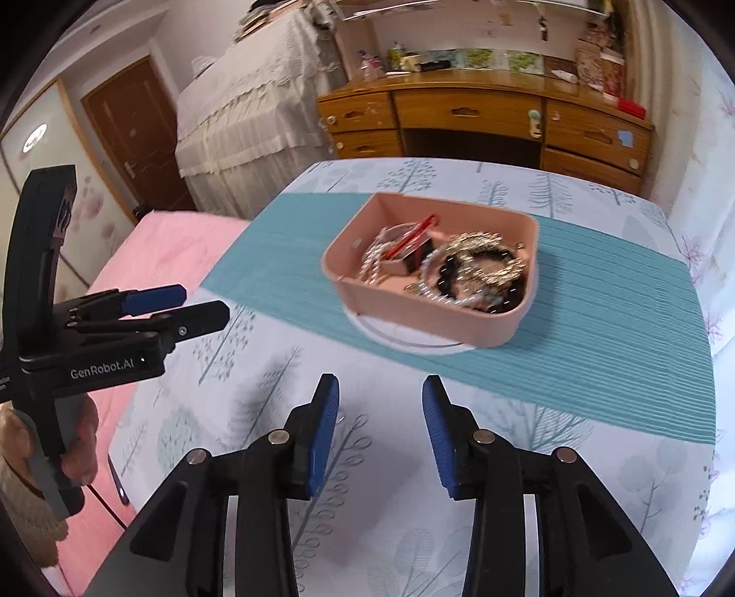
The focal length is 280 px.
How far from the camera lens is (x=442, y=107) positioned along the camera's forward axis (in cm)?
69.8

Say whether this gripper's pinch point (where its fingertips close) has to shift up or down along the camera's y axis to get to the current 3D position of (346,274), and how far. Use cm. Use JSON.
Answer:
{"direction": "up", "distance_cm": 7.7}

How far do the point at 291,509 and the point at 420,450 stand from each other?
0.362ft

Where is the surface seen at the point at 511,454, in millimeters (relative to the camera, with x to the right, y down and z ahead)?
(38, 40, 68)

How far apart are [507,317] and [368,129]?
1.019m

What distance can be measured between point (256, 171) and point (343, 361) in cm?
141.2

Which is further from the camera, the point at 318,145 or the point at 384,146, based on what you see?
the point at 318,145

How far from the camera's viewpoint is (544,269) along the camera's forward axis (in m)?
0.243

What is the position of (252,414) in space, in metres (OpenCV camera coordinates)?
(-0.115, 0.089, 0.225)

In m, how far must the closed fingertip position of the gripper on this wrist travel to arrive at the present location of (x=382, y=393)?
0.086

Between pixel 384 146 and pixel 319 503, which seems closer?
pixel 319 503

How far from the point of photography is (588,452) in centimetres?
14.3

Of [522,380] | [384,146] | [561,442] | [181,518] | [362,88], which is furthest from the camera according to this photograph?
[384,146]

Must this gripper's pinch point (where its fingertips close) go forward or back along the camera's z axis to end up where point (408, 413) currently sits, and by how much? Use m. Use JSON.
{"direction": "forward", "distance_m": 0.069}

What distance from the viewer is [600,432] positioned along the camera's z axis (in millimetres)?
148

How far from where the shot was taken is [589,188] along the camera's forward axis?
30.2 centimetres

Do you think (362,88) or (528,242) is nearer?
(528,242)

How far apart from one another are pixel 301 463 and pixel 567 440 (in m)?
0.184

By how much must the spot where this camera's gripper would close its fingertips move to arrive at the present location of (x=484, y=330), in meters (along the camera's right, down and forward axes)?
(0.075, -0.026, 0.065)

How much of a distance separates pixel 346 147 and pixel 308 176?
2.245 ft

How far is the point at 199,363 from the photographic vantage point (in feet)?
0.906

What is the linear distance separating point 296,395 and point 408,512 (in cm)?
13.3

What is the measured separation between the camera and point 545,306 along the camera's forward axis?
0.724ft

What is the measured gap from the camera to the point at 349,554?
0.143 m

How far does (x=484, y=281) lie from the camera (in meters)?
0.222

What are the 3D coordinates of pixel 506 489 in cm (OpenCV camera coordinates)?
(3.2, 4.3, 5.5)

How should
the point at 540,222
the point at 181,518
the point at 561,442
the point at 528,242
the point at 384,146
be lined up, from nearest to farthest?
the point at 181,518 → the point at 561,442 → the point at 528,242 → the point at 540,222 → the point at 384,146
